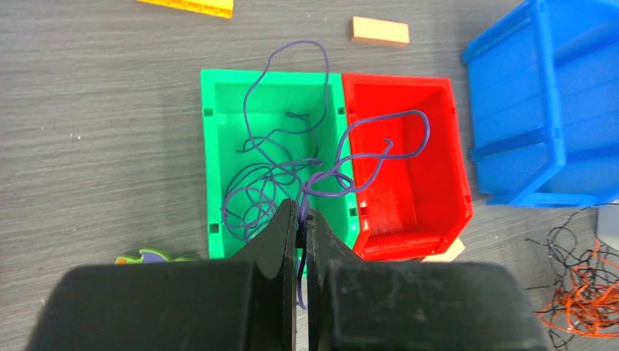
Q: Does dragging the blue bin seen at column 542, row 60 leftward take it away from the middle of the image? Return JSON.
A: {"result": "no"}
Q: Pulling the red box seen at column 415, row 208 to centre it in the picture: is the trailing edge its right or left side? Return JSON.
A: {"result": "right"}
